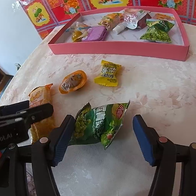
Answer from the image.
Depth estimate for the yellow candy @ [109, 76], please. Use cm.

About 15.8 cm

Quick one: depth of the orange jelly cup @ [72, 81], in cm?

About 16.8 cm

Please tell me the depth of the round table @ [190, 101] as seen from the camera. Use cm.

About 12.3 cm

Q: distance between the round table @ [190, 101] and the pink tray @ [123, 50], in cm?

About 13.1 cm

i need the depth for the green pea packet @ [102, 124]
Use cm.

About 10.7 cm

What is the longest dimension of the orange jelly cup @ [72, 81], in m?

About 0.048 m

